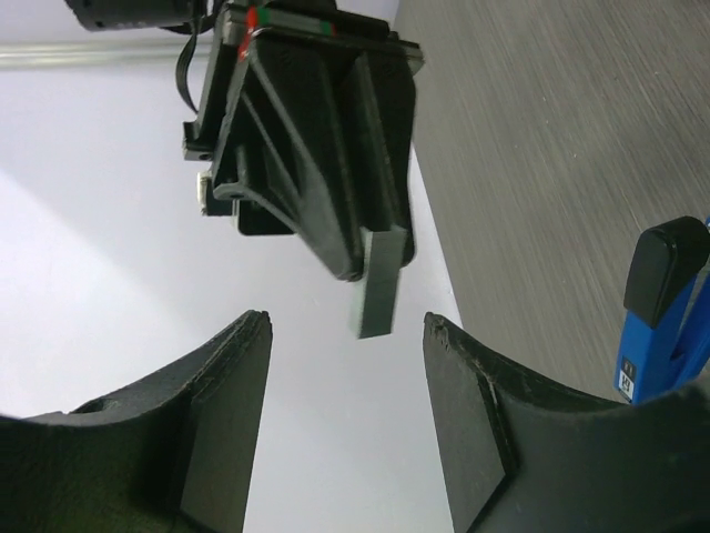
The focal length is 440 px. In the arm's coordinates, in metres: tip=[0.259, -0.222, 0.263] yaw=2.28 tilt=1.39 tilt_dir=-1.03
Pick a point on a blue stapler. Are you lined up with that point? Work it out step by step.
Blue stapler: at (663, 347)
Going straight down, the gripper lands: right of the picture
Offset right in the picture ≈ -0.036 m
Offset up in the picture ≈ -0.103 m
Picture right, in the arm's axes = (cos(yaw), sin(yaw)) = (cos(2.28), sin(2.28)) = (-0.651, 0.759)
Picture up, in the arm's axes = (-sin(yaw), cos(yaw)) = (-0.759, -0.651)
Move = offset right × picture right + offset up × picture up = -0.036 × (-0.651, 0.759) + (-0.103) × (-0.759, -0.651) = (0.102, 0.040) m
Target = tip + move = (0.259, -0.222) + (0.102, 0.040) = (0.361, -0.182) m
Length of the move = √(0.102² + 0.040²) = 0.110 m
Lined up (within 0.02 m)? 0.110 ≥ 0.02, so no
